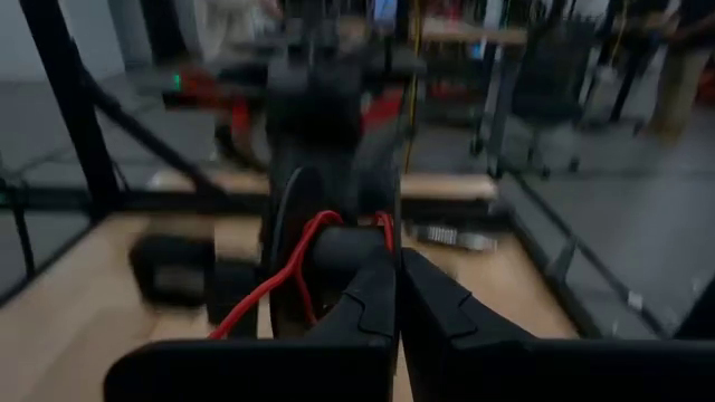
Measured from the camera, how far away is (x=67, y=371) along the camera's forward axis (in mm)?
381

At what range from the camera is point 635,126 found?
12.579ft

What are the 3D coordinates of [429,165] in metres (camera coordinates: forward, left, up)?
(2.806, -0.532, 0.286)

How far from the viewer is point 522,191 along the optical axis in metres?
2.58

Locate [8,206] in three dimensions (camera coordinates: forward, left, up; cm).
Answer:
(65.1, 63.7, -0.6)

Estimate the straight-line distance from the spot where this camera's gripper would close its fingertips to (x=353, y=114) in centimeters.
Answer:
14.7

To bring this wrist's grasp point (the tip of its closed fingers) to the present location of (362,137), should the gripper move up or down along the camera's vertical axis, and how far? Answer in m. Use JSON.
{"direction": "up", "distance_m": 0.063}

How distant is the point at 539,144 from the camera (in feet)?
10.58

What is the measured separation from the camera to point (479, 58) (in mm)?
2764

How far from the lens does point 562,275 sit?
50.7 cm

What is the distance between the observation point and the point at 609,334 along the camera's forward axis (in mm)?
427

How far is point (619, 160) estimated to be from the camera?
3.11 m

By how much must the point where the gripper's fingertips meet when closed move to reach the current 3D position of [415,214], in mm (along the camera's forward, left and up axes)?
(547, -88, -3)

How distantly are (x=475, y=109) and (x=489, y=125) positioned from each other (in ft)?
1.20

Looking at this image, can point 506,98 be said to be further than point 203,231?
Yes

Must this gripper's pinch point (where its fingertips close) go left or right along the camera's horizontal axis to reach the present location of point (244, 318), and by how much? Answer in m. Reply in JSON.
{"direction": "left", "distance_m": 0.069}

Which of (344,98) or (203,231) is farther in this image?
(203,231)

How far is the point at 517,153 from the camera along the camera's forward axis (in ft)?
9.94

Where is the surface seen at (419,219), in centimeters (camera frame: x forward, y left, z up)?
(64.9, -10.5, -2.9)

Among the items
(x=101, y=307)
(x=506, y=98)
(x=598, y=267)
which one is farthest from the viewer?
(x=506, y=98)

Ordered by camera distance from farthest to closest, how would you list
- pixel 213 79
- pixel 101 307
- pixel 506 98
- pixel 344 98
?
pixel 506 98 > pixel 213 79 > pixel 101 307 > pixel 344 98

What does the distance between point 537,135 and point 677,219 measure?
1264 millimetres

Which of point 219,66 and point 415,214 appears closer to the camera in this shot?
point 415,214

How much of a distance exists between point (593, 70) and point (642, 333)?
2.04 m

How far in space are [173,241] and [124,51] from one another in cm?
612.6

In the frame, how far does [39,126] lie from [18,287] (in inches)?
147.06

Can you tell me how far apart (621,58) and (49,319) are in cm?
441.7
